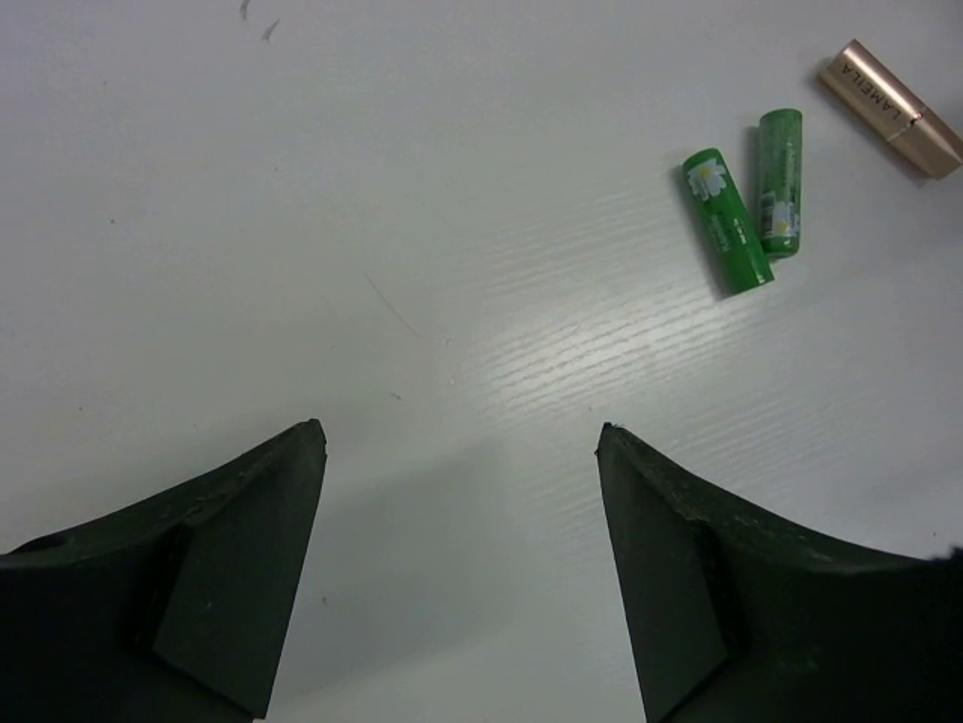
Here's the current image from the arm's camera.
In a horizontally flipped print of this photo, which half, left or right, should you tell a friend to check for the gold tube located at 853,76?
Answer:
Left.
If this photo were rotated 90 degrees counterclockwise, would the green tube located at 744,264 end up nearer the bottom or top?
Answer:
Top.
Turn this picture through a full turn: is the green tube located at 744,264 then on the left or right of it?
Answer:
Right.
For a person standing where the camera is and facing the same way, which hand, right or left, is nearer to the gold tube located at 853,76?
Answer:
Right.
